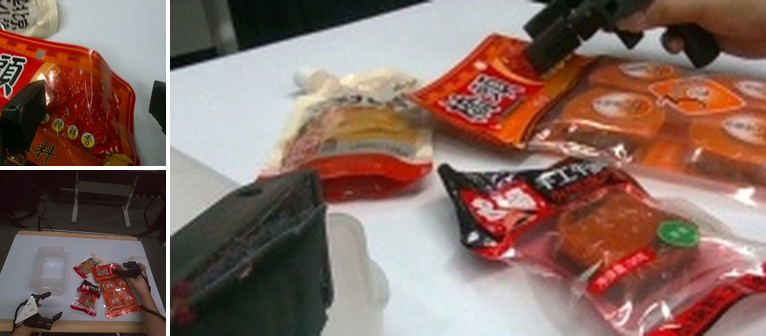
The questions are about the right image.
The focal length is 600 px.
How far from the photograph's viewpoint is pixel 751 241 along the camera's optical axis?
0.25 m

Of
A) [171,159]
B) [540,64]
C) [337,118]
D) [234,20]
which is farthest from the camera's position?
[234,20]

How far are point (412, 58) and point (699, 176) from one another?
11.24 inches

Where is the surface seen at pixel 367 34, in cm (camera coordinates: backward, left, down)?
(-58.5, 9.2, -12.7)

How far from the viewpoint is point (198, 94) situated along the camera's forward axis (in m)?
0.46

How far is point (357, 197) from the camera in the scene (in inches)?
12.67

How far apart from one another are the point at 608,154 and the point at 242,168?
8.25 inches

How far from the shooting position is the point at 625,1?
392mm

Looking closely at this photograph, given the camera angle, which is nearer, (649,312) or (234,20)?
(649,312)

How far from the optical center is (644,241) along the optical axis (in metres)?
0.23

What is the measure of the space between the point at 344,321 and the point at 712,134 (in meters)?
0.24

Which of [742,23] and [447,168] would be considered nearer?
[447,168]

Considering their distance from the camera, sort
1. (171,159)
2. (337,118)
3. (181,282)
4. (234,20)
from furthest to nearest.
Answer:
(234,20)
(337,118)
(171,159)
(181,282)

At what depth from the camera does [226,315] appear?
0.233ft

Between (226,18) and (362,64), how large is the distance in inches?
57.22

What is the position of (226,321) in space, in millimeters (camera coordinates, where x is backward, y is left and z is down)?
(-71, 27, 17)

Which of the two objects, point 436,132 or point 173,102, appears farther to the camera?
point 173,102

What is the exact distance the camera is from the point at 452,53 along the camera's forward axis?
1.736 feet

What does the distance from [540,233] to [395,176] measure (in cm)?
9.0

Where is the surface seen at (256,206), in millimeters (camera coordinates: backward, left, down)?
(-83, 28, 5)

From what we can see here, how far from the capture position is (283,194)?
0.09 meters

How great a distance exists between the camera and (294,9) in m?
2.47

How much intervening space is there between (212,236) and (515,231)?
0.652ft
